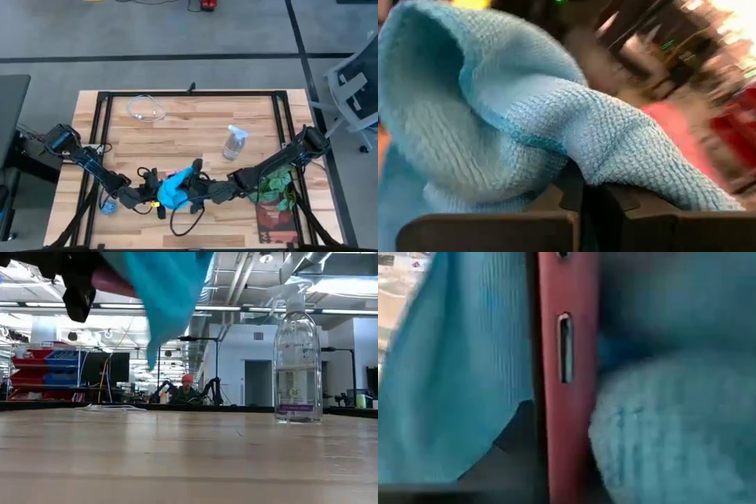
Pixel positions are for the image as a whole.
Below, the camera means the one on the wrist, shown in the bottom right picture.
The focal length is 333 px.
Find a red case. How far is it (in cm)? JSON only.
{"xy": [552, 329], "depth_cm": 6.3}
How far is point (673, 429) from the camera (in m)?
0.058
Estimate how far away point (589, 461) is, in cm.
7.0
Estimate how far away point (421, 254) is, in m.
0.323
